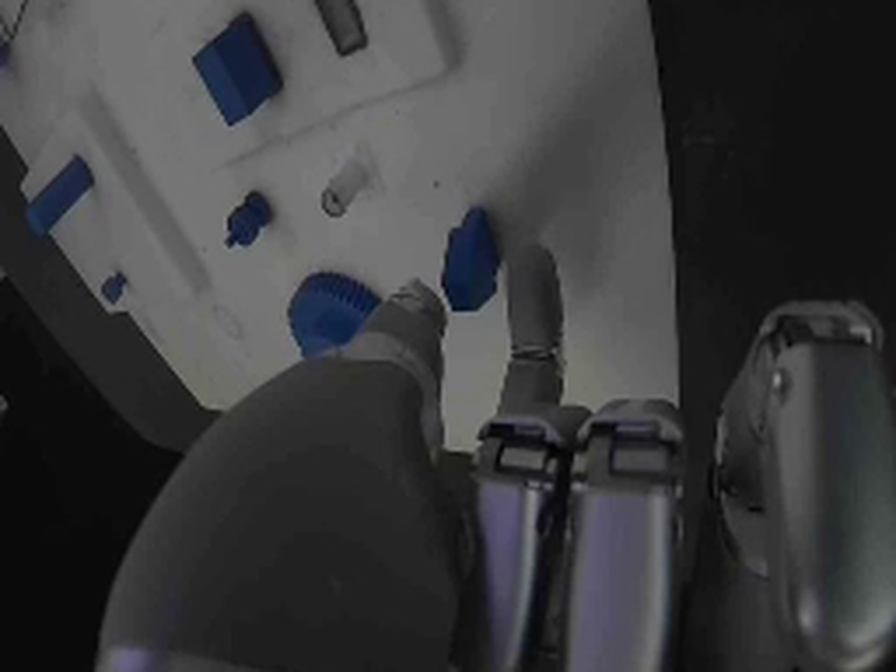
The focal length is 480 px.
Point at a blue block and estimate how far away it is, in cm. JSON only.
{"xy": [236, 68], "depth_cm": 12.5}
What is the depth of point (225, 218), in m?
0.21
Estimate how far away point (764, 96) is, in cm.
9.8
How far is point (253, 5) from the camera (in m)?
0.12
